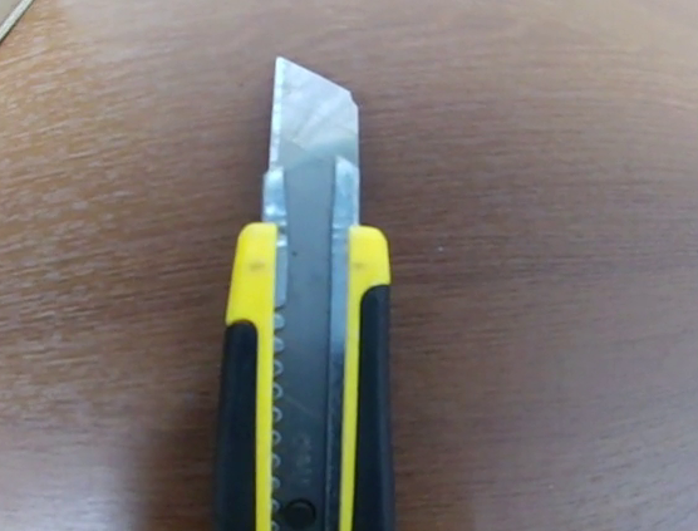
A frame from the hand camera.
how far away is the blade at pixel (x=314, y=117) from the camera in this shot Its depth is about 105 mm.
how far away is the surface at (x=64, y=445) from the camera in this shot Its depth is about 93 mm.
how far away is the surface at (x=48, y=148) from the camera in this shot Its depth is about 106 mm.
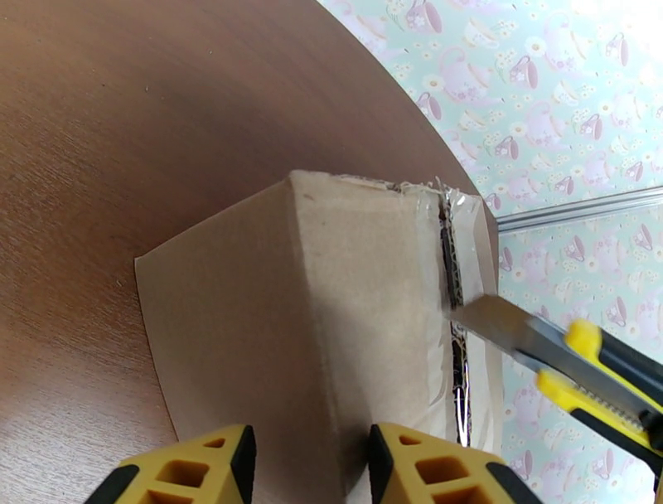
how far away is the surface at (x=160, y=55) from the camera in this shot Its depth is about 218 mm.
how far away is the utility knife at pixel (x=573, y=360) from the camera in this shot Its depth is about 82 mm.
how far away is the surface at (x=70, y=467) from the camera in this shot Its depth is about 140 mm.
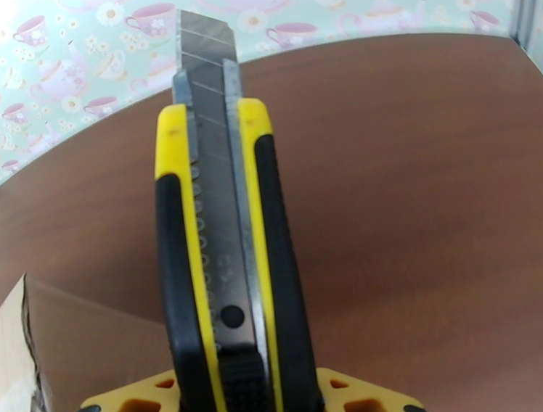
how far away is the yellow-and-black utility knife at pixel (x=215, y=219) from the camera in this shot Its depth is about 68 mm.
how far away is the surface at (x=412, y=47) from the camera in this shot Its depth is about 302 mm.
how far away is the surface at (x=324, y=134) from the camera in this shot Its depth is about 276 mm.
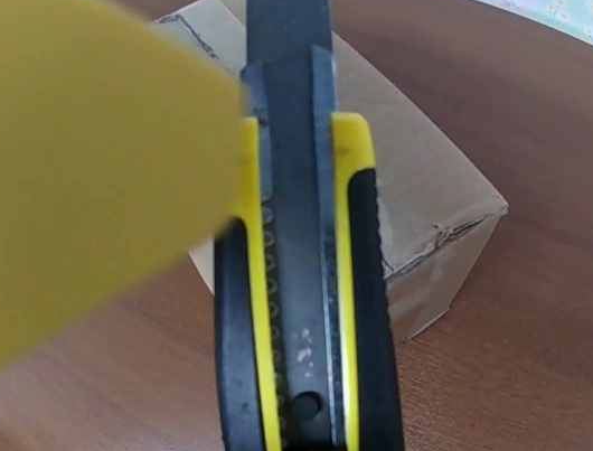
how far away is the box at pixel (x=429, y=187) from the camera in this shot Its depth is about 203 mm.
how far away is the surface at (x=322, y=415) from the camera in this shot Its depth is about 73 mm.
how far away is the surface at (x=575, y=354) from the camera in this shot Its depth is about 306 mm.
